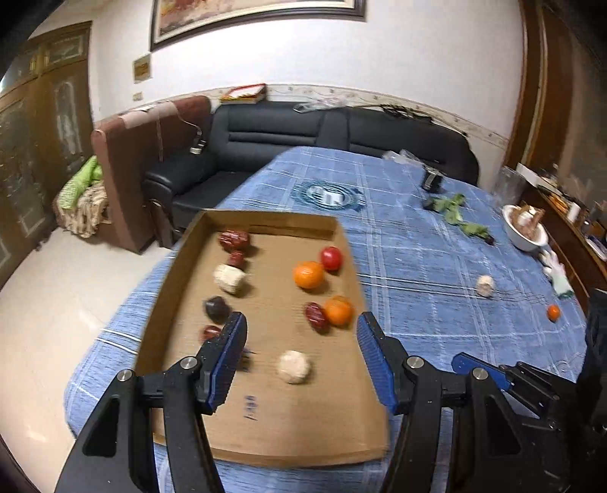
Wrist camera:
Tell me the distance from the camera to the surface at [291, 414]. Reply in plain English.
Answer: The surface at [291, 414] sits about 0.166 m away.
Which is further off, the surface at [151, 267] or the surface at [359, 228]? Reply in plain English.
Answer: Probably the surface at [151, 267].
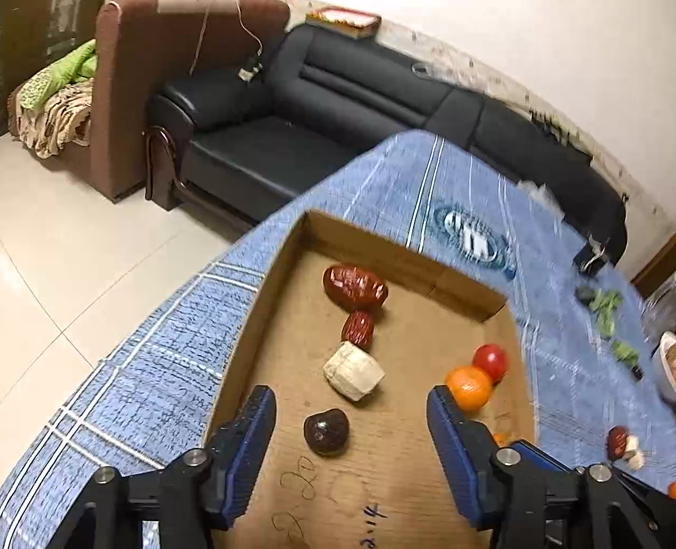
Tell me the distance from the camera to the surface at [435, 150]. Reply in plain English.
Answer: The surface at [435, 150] sits about 0.561 m away.
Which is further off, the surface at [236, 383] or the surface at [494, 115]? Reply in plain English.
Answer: Probably the surface at [494, 115].
